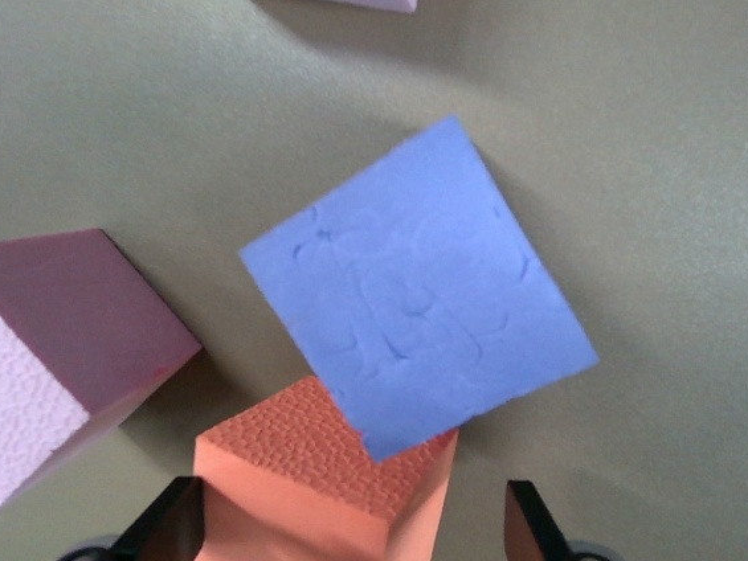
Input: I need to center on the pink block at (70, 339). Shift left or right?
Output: left
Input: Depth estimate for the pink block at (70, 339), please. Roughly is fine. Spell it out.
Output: fifteen centimetres
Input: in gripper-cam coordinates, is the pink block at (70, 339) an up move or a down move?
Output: up
